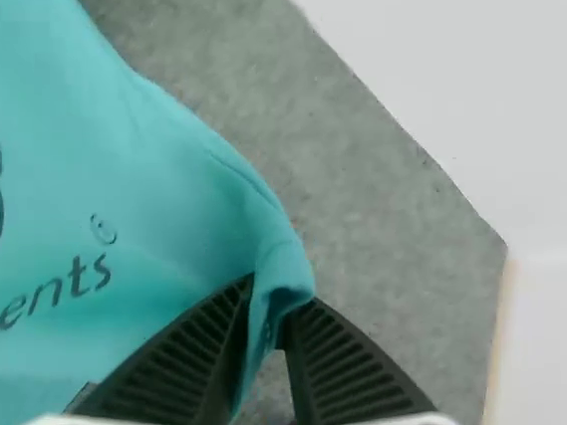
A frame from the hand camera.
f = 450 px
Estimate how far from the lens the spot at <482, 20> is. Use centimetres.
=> 34.3 centimetres
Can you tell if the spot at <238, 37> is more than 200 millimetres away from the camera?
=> yes
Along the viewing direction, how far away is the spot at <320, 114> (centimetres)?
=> 39.0 centimetres
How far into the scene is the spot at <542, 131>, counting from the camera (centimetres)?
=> 39.9 centimetres
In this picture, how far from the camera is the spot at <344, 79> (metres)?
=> 0.419 metres
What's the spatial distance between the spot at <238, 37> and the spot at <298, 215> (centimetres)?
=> 14.6 centimetres
